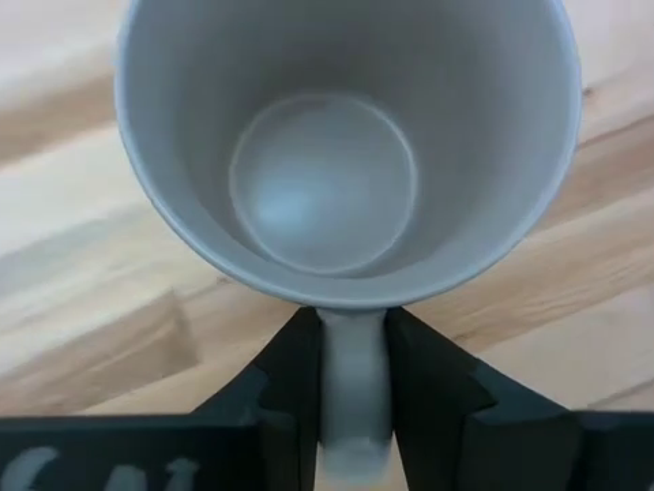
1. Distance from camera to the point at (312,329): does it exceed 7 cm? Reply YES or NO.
YES.
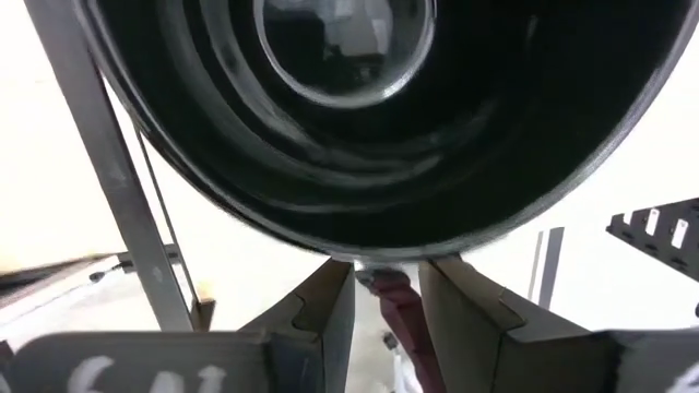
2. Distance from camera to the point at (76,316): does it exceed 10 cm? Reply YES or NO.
YES.
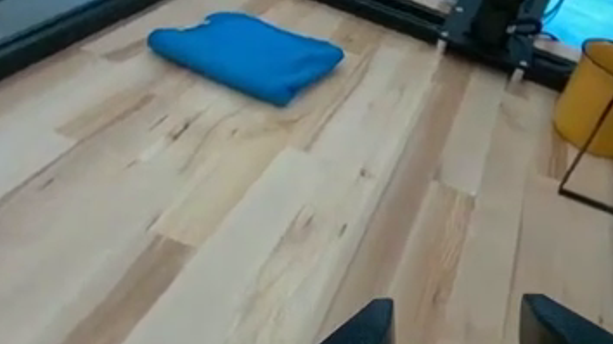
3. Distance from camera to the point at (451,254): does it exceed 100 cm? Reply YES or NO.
NO.
